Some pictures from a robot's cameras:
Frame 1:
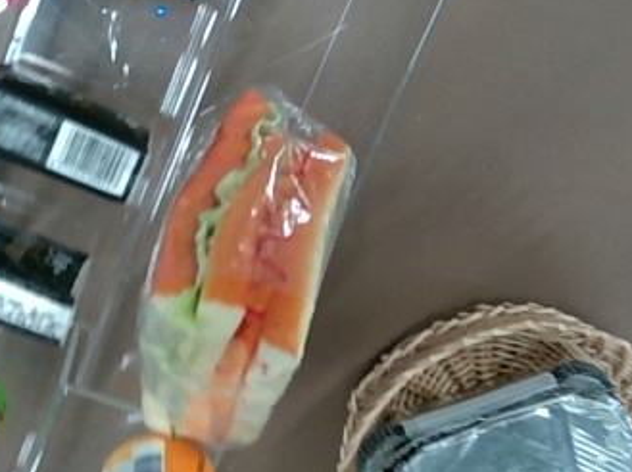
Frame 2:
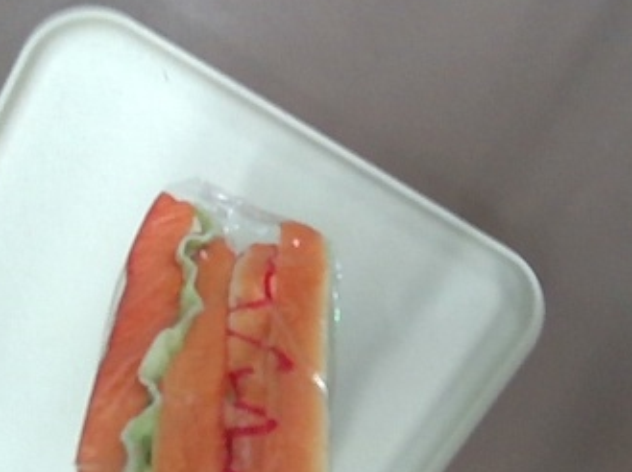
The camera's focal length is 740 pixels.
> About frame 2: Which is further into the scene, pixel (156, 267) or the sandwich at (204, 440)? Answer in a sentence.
As for pixel (156, 267) and the sandwich at (204, 440), the farther away is pixel (156, 267).
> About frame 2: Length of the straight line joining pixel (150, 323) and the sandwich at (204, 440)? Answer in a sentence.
The estimated distance from the sandwich at (204, 440) to pixel (150, 323) is 3.5 cm.
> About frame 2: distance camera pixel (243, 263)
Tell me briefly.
The image puts pixel (243, 263) at a depth of 17.7 cm.
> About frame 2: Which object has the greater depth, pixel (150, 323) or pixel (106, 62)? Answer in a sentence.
In terms of distance to the camera, between pixel (150, 323) and pixel (106, 62) the larger belongs to pixel (106, 62).
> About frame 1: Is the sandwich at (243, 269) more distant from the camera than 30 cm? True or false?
false
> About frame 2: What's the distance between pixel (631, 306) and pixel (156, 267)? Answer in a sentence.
A straight line from pixel (631, 306) to pixel (156, 267) would be 28.1 cm long.
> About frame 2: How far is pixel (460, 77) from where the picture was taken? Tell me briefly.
The z-distance from the camera to pixel (460, 77) is 34.3 cm.
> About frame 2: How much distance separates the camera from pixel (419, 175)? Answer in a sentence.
From the look of it, pixel (419, 175) is 35.1 cm from the camera.
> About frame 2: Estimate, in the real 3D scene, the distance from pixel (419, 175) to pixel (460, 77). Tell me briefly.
Going straight from pixel (419, 175) to pixel (460, 77) covers 4.7 cm.
